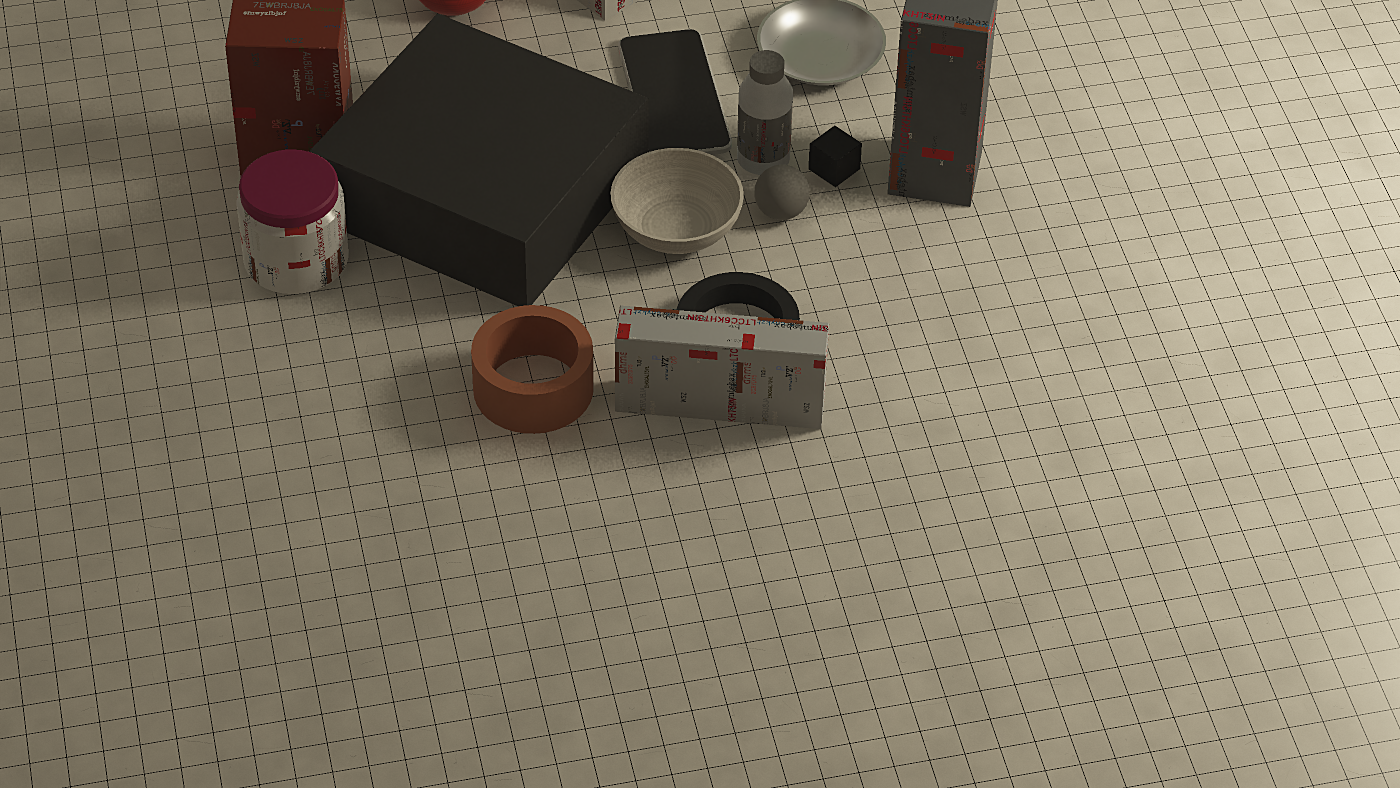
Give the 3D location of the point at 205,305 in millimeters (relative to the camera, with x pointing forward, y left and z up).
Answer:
(2942, 419, 75)

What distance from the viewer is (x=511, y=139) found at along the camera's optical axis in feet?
9.728

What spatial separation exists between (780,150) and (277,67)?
0.444 meters

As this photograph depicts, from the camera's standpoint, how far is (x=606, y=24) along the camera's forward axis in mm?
3187

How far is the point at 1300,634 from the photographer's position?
107.19 inches

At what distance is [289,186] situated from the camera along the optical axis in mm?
2905

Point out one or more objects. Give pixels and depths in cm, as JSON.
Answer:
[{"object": "block", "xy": [835, 156], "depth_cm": 302.8}]

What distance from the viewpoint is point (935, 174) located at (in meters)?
3.013

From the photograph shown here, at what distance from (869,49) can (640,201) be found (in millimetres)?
286

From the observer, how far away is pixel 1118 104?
10.253 ft

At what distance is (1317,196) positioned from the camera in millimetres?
3050

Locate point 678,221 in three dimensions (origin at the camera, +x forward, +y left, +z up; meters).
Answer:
(3.012, 0.019, 0.150)

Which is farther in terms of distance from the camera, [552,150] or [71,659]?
[552,150]

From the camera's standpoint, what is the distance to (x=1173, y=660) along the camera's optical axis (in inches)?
106.44

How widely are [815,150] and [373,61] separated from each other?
1.383 feet

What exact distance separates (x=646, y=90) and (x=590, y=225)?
181 mm

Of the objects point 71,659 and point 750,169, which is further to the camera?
point 750,169

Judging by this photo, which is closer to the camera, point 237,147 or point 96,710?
point 96,710
